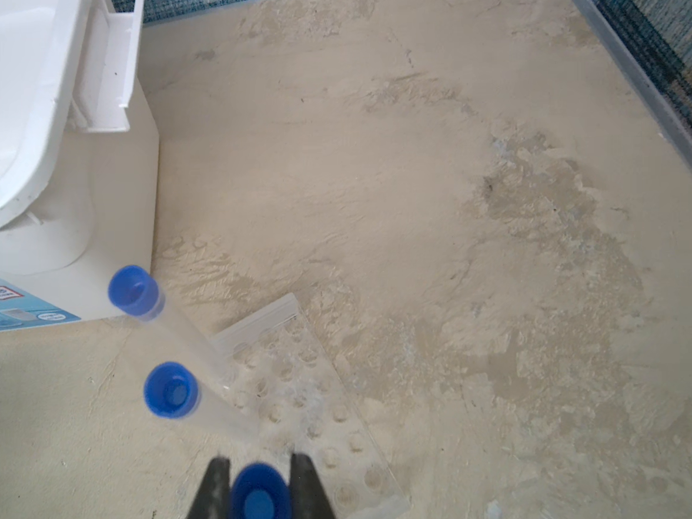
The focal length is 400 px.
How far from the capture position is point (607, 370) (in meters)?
0.29

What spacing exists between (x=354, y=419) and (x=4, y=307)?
0.797ft

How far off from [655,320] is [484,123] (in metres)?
0.18

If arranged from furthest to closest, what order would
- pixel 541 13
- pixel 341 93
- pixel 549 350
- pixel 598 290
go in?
pixel 541 13 > pixel 341 93 > pixel 598 290 > pixel 549 350

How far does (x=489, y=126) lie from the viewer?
379 millimetres

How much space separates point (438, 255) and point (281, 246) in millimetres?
120

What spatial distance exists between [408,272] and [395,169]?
90mm

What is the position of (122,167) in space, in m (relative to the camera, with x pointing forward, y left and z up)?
(0.251, 0.155, 0.060)

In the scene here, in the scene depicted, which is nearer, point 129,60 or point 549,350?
point 129,60

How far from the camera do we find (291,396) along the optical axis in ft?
0.89

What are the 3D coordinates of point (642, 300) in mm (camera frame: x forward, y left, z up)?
(317, -192, -26)

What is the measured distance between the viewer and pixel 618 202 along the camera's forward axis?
1.149 feet

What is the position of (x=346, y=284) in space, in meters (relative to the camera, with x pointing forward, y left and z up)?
(0.310, 0.003, -0.018)

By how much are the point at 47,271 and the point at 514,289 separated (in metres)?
0.31

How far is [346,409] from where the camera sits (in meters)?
0.27

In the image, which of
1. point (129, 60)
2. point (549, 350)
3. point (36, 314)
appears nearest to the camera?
point (129, 60)

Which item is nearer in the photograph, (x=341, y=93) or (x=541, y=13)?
(x=341, y=93)

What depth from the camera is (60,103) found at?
0.15m

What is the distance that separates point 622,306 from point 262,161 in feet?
0.93

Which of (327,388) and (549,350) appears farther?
(549,350)

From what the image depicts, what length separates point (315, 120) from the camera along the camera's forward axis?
0.38m

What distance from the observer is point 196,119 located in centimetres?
37.7

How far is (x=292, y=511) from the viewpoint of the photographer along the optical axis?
0.07 metres
